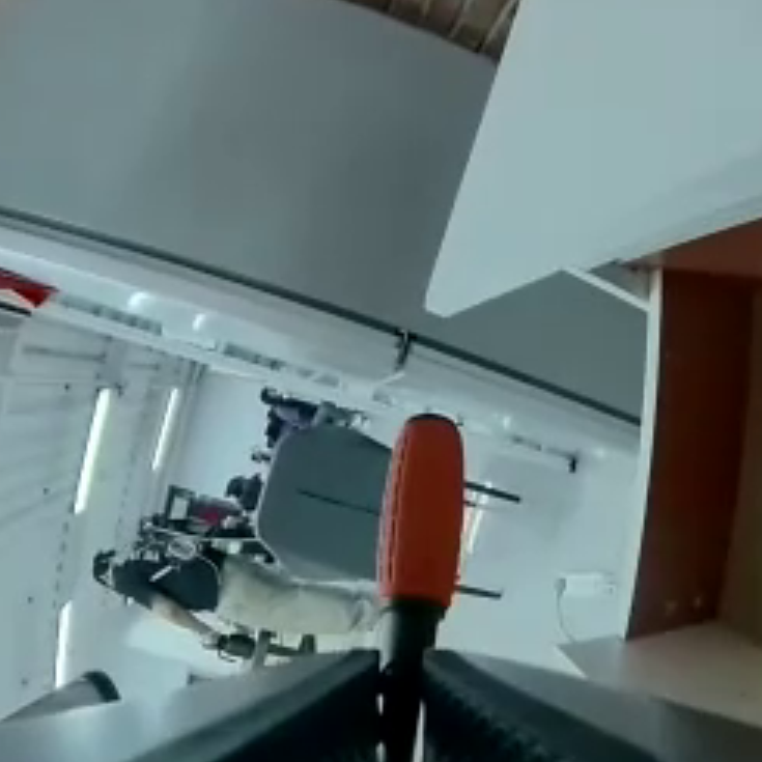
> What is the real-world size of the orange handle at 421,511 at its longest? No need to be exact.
approx. 5 cm
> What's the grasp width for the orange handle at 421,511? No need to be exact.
approx. 2 cm
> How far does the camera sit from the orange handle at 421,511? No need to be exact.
approx. 12 cm
